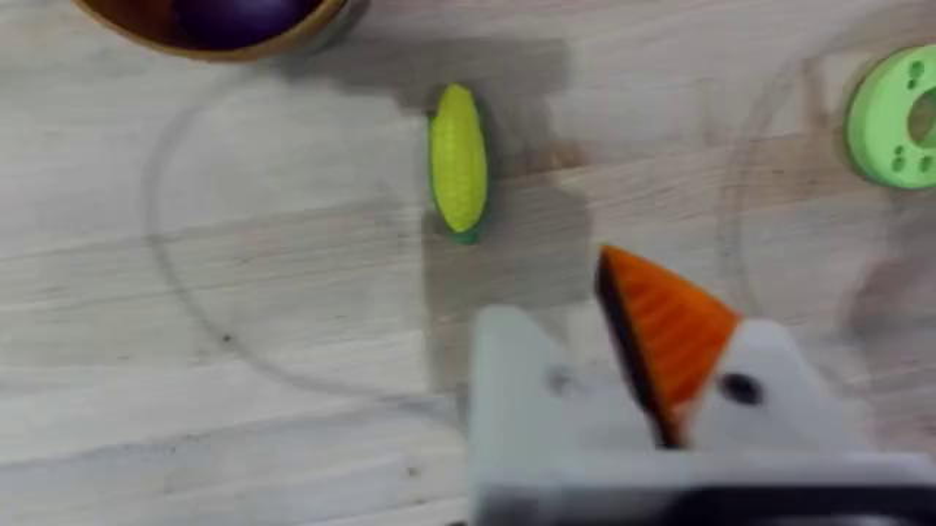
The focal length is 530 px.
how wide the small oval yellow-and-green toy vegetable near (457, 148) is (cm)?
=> Roughly 3.4 centimeters
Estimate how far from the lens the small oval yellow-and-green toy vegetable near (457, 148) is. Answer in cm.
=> Roughly 31.7 centimeters
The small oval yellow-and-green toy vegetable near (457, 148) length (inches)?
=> Roughly 3.7 inches
